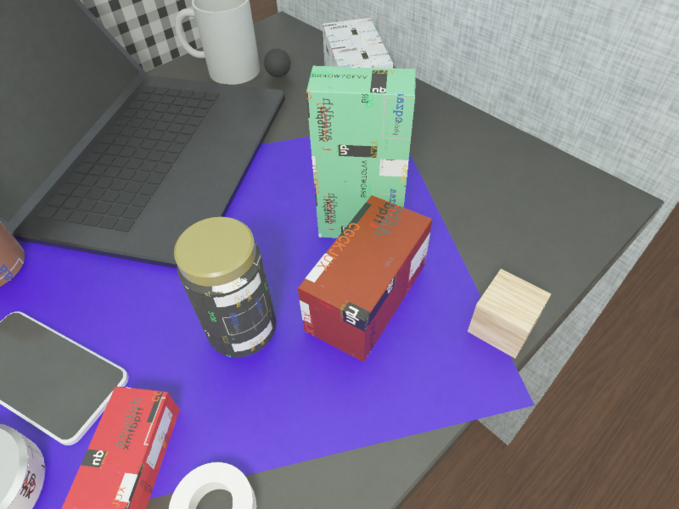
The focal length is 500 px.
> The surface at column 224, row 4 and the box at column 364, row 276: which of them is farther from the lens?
the surface at column 224, row 4
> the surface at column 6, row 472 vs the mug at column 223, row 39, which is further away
the mug at column 223, row 39
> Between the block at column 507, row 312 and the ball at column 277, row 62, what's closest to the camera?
the block
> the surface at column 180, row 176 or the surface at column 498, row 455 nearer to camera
the surface at column 180, row 176
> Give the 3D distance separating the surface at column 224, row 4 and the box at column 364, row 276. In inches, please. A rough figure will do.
20 in
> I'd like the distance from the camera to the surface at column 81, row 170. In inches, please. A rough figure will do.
24 in
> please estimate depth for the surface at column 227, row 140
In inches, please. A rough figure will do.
25 in
